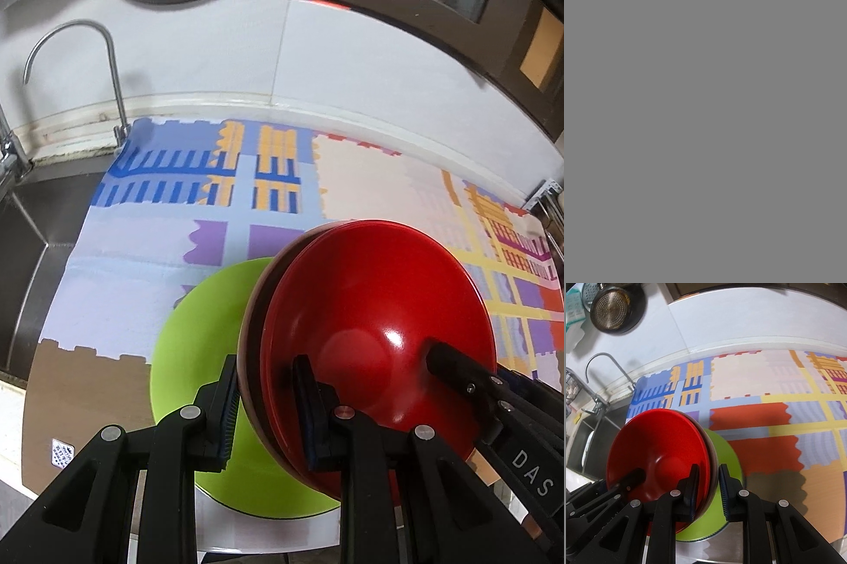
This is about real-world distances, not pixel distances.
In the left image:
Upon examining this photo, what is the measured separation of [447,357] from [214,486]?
0.548 ft

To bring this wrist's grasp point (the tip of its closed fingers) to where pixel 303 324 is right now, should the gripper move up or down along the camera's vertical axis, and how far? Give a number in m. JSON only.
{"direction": "up", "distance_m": 0.021}

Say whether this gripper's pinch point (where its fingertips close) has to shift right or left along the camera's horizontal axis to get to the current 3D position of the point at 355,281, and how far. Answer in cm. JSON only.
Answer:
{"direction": "right", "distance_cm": 4.5}

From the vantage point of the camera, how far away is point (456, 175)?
1.465 ft

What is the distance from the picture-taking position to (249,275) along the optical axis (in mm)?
226

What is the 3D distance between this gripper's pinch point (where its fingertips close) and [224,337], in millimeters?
76

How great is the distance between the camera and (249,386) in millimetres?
86

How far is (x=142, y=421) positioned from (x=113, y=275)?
145 millimetres

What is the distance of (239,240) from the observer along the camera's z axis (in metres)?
0.271

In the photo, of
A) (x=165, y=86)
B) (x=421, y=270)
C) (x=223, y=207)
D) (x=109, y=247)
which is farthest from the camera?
(x=165, y=86)

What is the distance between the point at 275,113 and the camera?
1.224 ft

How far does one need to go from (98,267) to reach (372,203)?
0.345 m

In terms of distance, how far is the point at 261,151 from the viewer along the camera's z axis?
35.7 cm

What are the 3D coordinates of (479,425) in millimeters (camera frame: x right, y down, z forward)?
(99, 67, 89)

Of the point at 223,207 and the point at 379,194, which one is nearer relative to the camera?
the point at 223,207

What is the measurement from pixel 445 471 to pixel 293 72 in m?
0.462

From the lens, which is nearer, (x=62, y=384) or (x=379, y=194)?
(x=62, y=384)

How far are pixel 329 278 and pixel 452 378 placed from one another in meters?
0.081

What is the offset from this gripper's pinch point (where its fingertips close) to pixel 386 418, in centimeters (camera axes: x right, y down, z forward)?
(6.8, 3.6, 0.1)

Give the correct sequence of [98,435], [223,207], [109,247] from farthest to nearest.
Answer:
[223,207]
[109,247]
[98,435]

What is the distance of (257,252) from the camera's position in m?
0.267

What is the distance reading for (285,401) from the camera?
104 millimetres

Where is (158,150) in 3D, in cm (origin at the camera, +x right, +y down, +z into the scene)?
(-17.9, -19.7, 32.9)

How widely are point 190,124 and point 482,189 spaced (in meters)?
0.618

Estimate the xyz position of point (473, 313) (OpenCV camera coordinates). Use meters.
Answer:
(0.103, 0.016, 0.116)

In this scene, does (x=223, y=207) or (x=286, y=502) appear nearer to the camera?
(x=286, y=502)

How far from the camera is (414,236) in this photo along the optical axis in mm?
119
